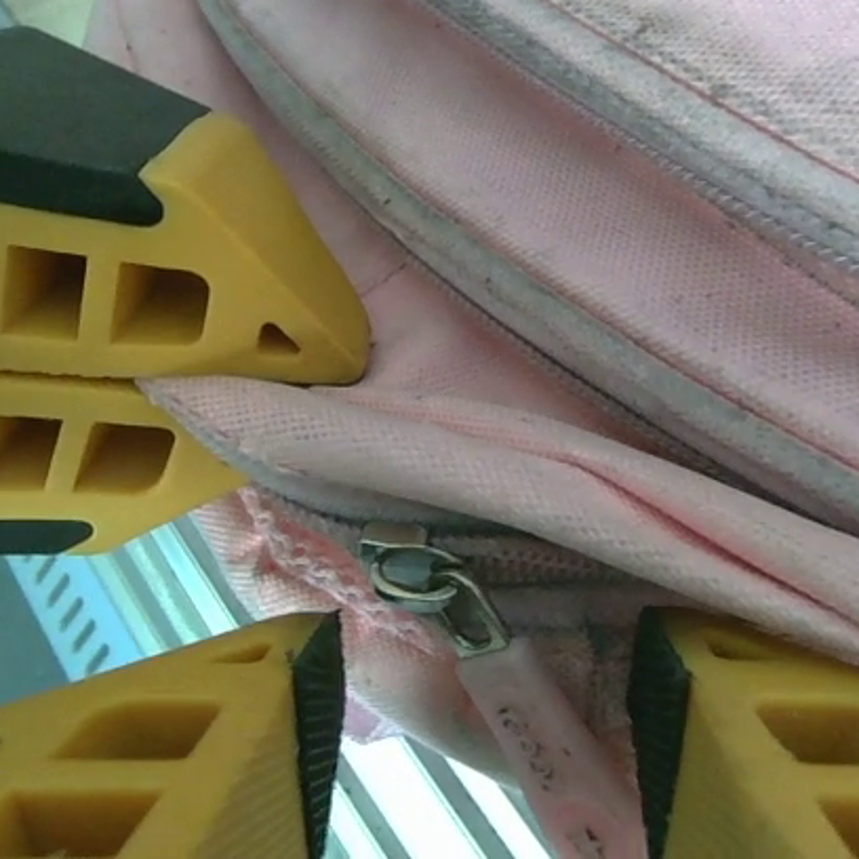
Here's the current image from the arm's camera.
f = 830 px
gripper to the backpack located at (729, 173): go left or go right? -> right
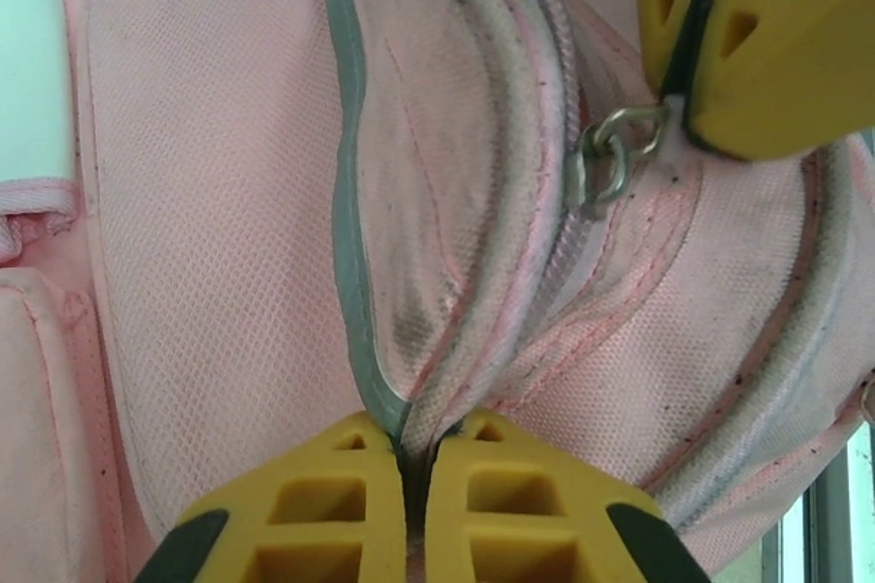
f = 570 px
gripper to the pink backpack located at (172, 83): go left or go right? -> left
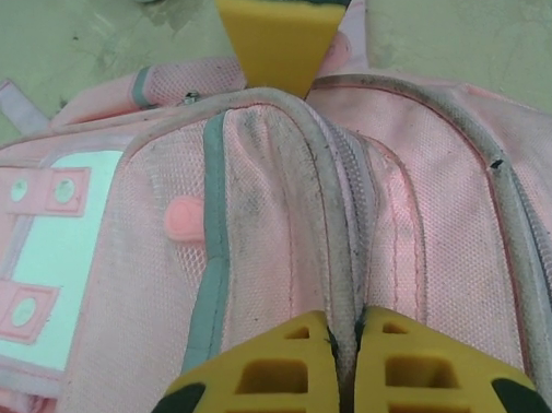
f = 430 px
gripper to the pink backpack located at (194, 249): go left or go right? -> left
